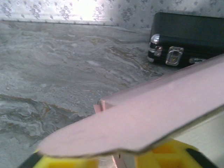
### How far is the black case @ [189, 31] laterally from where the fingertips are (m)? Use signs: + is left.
-0.163

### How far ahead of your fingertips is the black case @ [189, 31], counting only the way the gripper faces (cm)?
25.6

